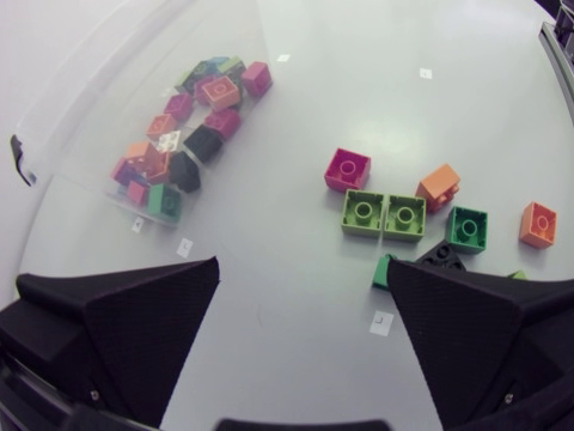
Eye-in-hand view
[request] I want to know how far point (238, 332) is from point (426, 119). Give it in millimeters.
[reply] 277
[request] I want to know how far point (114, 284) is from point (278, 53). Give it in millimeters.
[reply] 385
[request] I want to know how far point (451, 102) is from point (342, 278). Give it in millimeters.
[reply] 225
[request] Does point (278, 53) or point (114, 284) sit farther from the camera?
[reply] point (278, 53)
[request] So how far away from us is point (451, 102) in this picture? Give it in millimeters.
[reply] 243
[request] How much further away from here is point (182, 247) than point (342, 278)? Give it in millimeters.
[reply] 52
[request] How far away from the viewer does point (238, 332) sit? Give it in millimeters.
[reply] 220
